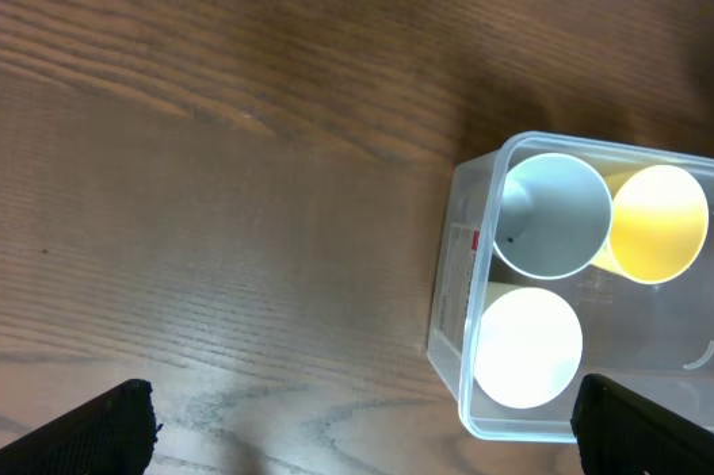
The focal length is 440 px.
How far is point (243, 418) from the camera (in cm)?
33.8
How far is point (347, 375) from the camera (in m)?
0.349
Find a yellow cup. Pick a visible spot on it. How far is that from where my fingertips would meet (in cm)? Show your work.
Where the fingertips would meet: at (351, 399), depth ≈ 9.5 cm
Yellow cup: at (652, 249), depth ≈ 30.3 cm
Forward = object depth - fingertip depth = 30.3 - 9.5 = 20.8 cm
Right of the fingertips ≈ 20.7 cm
Down from the fingertips ≈ -3.0 cm
Total distance = sqrt(forward^2 + right^2 + down^2) = sqrt(20.8^2 + 20.7^2 + (-3.0)^2) = 29.5 cm
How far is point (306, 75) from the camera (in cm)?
31.9
